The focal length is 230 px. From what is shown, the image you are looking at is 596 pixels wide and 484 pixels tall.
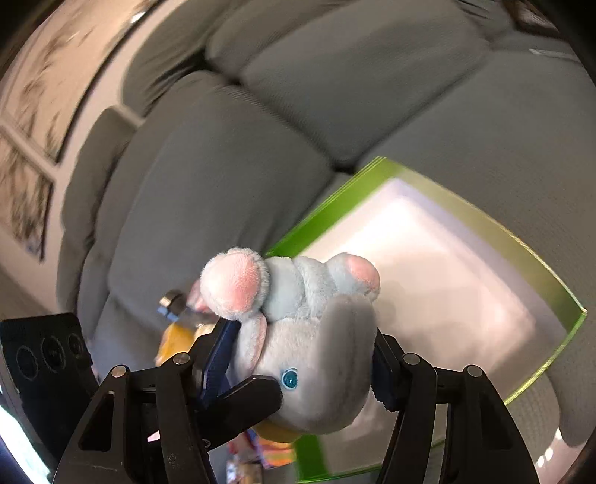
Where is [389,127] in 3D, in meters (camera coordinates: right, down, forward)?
(0.185, -0.250, 0.381)

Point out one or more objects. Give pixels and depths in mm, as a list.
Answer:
- grey plush toy [317, 335]: 88 mm

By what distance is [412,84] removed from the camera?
12.92 inches

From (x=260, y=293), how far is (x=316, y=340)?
0.03m

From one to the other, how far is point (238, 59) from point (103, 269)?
0.80m

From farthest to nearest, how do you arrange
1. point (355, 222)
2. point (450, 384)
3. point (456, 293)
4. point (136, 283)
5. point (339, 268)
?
point (136, 283), point (355, 222), point (456, 293), point (339, 268), point (450, 384)

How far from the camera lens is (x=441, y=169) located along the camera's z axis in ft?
0.84

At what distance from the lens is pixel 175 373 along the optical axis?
6.6cm

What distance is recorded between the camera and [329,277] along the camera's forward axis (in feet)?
0.34

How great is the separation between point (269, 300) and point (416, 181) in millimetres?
187

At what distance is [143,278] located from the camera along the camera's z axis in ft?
1.62

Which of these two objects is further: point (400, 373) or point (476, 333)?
point (476, 333)

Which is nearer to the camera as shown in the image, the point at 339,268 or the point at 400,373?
the point at 400,373

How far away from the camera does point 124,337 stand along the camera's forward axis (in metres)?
0.58

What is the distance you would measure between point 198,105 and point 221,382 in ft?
1.57

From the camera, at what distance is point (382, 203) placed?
0.27 meters

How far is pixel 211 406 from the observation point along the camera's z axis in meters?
0.07

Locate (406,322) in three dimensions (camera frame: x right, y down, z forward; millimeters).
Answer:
(98, 61, 181)
